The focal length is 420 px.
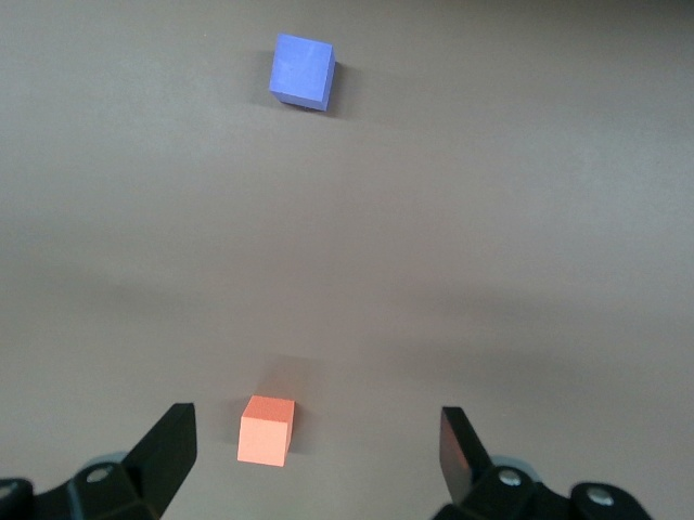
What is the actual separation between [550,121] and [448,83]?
5.30 inches

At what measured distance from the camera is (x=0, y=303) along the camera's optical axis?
565 millimetres

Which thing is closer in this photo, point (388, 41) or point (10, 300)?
point (388, 41)

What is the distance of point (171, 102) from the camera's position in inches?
20.33

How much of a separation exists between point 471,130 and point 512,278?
198mm

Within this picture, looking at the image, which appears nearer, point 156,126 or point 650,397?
point 156,126

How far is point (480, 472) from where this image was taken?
0.370 ft

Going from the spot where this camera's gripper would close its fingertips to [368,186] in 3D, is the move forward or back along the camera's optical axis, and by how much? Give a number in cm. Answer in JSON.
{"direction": "forward", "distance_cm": 36.7}

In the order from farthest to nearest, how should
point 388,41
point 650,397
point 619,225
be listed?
point 650,397 → point 619,225 → point 388,41

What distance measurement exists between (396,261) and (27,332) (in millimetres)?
514

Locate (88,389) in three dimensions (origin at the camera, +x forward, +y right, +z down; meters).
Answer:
(0.586, -0.369, 0.180)

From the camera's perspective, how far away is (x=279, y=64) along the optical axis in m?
0.45

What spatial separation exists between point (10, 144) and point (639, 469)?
3.139ft

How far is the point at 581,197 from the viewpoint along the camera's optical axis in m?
0.53

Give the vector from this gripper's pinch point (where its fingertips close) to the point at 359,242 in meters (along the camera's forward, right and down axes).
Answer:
(0.380, 0.023, -0.085)

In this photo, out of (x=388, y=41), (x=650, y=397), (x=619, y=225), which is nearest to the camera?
(x=388, y=41)

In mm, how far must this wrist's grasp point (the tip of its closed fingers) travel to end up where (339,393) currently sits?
435

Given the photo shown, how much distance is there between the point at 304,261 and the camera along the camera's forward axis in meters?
0.55

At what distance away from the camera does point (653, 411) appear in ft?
1.90

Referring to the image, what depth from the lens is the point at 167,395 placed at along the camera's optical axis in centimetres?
58.6

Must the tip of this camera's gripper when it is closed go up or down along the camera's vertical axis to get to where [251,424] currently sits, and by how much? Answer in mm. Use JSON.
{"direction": "down", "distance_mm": 145}

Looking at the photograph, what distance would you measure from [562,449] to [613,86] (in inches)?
19.20

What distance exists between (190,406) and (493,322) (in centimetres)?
47.4

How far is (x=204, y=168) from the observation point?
53.0 cm

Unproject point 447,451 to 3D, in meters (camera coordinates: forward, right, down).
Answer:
(0.140, 0.033, 0.064)

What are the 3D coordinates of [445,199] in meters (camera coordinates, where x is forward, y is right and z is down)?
(0.532, 0.121, -0.078)
